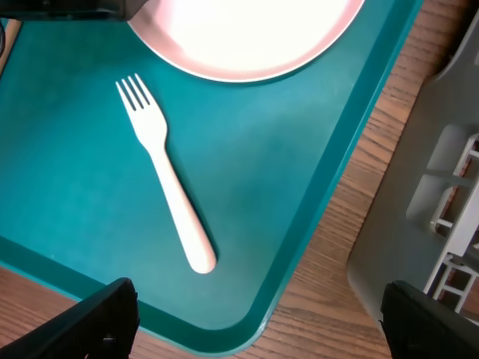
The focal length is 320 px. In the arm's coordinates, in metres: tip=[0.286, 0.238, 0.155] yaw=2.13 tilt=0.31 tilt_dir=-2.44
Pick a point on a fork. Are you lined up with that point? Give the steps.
Fork: pixel (165, 171)
Going straight down, the gripper lands at: (269, 197)
Offset right in the picture ≈ -0.080 m
Offset up in the picture ≈ 0.021 m
Picture right, in the arm's axes = (cos(yaw), sin(yaw)) = (cos(2.13), sin(2.13)) = (-0.531, 0.848)
Picture up, in the arm's axes = (-sin(yaw), cos(yaw)) = (-0.848, -0.531)
Move = offset right · picture right + offset up · picture up = -0.080 · (-0.531, 0.848) + 0.021 · (-0.848, -0.531) = (0.025, -0.079) m
Target = tip + move = (0.286, 0.238) + (0.025, -0.079) = (0.311, 0.159) m
Distance to move = √(0.025² + (-0.079)²) = 0.083 m
Lined up (within 0.02 m)? 0.083 ≥ 0.02, so no
